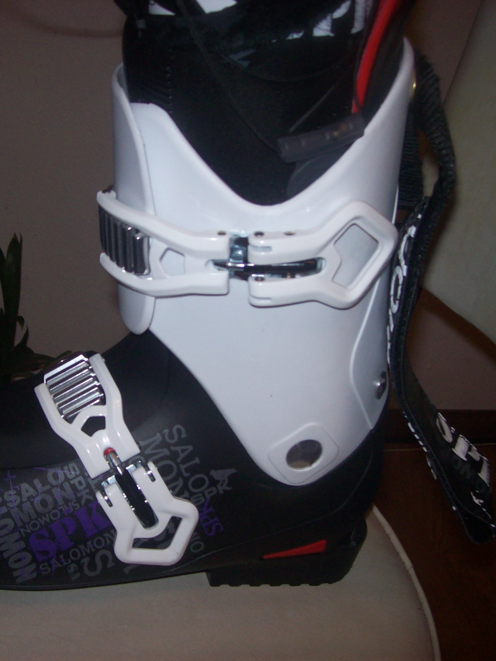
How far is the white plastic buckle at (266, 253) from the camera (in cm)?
44.5
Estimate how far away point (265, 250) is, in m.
0.417
